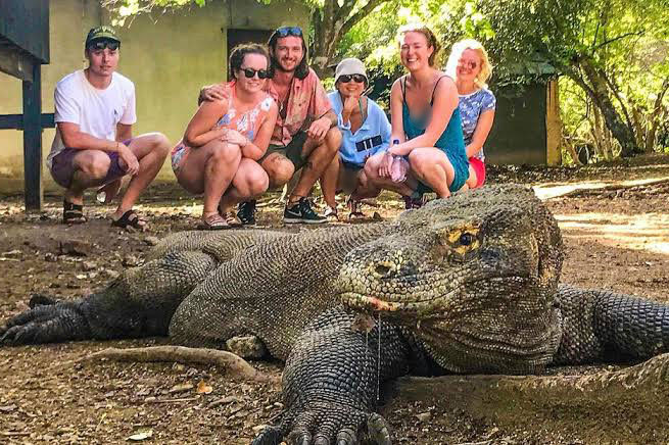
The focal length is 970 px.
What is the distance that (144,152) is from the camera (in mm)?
6859

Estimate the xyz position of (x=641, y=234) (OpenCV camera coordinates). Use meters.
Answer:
(2.14, 0.08, 6.73)

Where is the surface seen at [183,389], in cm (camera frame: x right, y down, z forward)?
(-44, 49, 284)

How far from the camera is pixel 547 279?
2.19 meters

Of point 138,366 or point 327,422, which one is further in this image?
point 138,366

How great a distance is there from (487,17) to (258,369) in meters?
12.5

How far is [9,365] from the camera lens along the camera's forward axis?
10.9 feet

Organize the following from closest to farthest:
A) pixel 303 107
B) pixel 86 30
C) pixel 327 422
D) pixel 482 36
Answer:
pixel 327 422 < pixel 303 107 < pixel 86 30 < pixel 482 36

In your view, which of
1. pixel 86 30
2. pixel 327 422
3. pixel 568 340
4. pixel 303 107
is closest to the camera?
pixel 327 422

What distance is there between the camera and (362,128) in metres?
6.86

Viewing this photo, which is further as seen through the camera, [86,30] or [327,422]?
[86,30]

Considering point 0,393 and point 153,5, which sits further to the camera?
point 153,5

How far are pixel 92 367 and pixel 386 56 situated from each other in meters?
11.9

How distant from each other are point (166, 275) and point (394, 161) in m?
2.84

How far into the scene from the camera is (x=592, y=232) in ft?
22.7

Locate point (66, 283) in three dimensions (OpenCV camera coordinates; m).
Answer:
(-1.36, 0.31, 4.89)

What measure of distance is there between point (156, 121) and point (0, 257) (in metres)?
6.65

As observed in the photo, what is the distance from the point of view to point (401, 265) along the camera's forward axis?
6.48ft

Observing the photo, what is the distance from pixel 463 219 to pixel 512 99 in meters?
14.7

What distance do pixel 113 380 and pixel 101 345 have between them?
65 centimetres

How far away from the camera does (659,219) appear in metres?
7.66

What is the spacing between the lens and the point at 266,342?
3.07 metres

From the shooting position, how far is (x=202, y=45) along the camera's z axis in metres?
12.0
